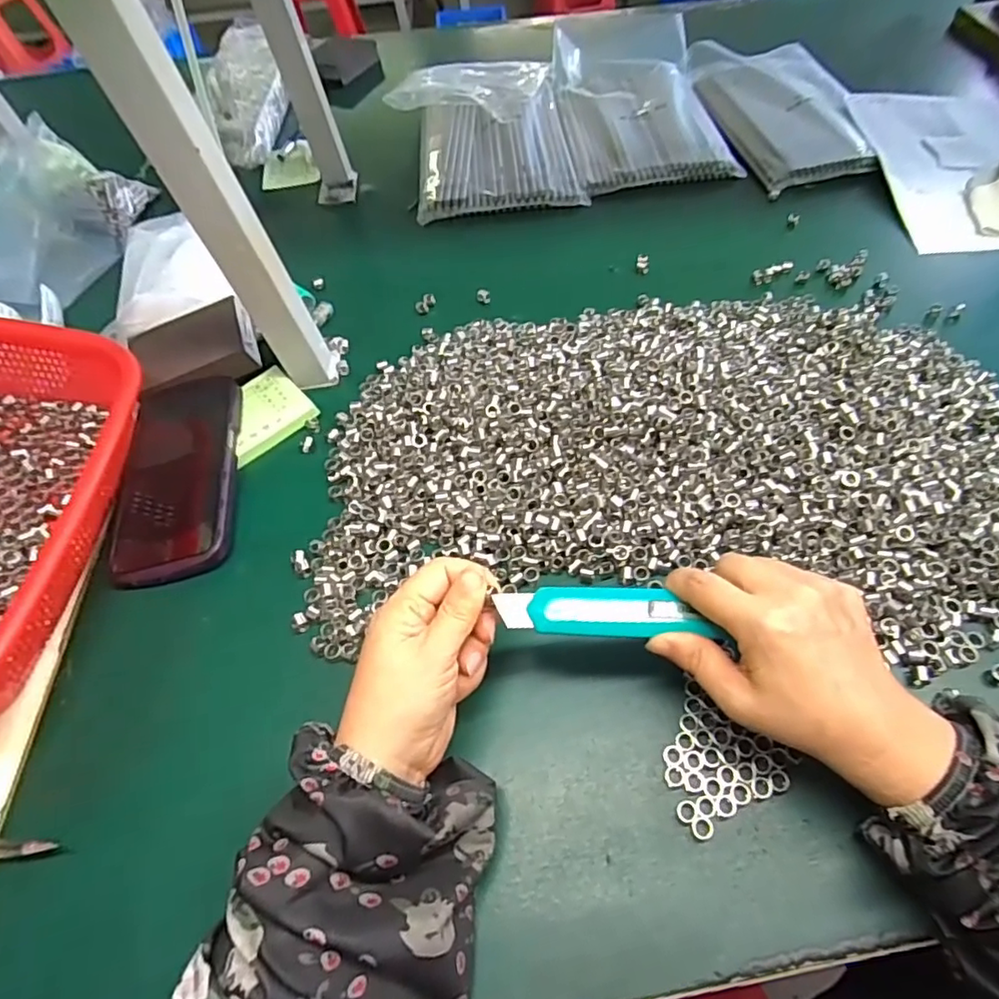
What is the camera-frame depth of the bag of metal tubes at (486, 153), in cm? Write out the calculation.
Edges: (417, 200), (586, 180)
Physical size parallel to the image plane ≈ 20.8 cm
Apparent size = √((586 - 417)² + (200 - 180)²) = 170 px
Focal length ≈ 570 px
Distance from the camera = focal length · physical size / apparent size = 570 · 20.8 / 170 = 69.7 cm
